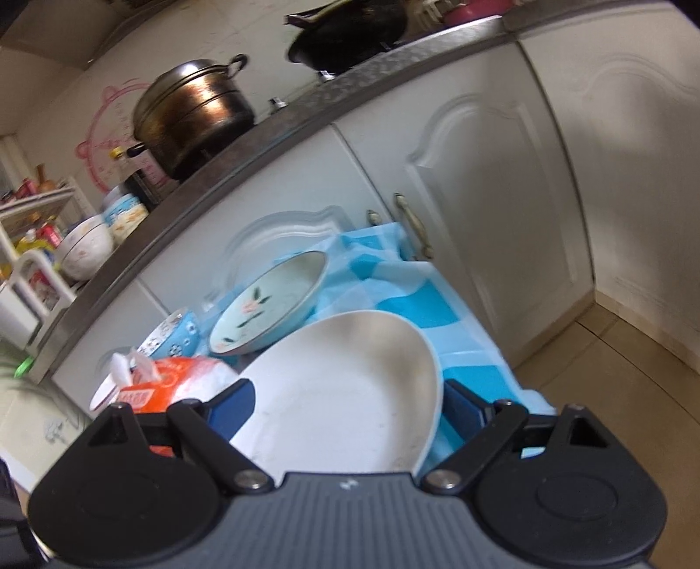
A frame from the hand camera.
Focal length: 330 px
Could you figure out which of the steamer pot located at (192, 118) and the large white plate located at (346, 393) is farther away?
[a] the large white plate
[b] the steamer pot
b
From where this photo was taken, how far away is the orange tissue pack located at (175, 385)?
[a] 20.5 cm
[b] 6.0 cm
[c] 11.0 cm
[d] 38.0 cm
a
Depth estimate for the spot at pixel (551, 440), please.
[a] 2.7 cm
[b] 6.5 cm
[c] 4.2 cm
b
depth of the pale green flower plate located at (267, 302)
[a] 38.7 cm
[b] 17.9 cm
a
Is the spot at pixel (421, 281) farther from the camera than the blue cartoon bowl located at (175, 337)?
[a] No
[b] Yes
a
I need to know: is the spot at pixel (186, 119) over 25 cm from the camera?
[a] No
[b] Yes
b
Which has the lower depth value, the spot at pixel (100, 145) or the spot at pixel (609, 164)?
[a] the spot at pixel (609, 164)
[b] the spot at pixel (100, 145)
a
